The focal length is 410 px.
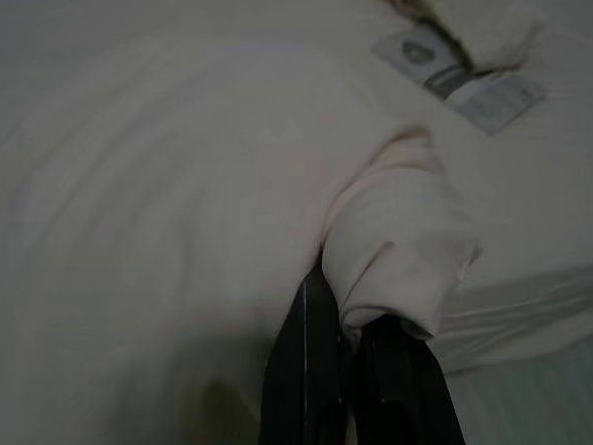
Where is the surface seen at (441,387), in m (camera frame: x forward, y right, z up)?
(0.072, 0.026, -0.029)

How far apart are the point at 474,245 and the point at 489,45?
0.561 meters

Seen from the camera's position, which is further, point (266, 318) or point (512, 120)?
point (512, 120)

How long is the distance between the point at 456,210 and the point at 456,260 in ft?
0.065

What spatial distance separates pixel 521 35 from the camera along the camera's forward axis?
549mm

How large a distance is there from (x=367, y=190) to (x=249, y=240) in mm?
33

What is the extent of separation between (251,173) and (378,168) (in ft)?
0.125

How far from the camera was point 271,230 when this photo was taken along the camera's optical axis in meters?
0.107

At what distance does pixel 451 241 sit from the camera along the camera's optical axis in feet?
0.286

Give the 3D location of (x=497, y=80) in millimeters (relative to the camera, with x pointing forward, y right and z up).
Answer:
(558, 278, 196)

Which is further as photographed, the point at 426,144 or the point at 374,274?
the point at 426,144

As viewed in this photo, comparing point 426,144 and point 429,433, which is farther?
point 426,144

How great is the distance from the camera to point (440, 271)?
0.254 ft

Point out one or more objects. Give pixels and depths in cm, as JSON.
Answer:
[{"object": "pillow", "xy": [402, 255], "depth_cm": 8.0}]

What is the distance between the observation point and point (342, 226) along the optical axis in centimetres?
9.7

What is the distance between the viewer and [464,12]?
0.561 metres

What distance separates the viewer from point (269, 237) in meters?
0.106

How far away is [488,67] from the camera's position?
0.562m
